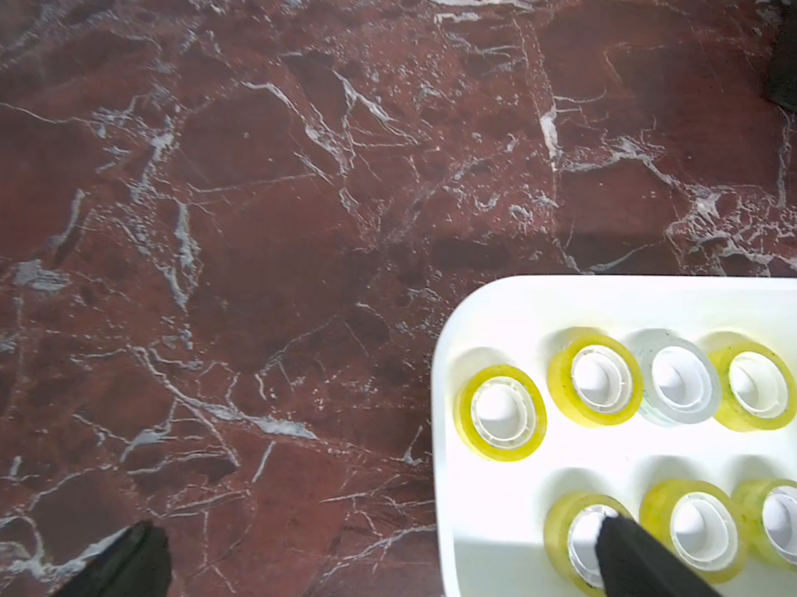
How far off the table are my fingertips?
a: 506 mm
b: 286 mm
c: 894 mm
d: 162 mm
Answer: d
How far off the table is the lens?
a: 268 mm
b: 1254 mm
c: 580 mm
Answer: a
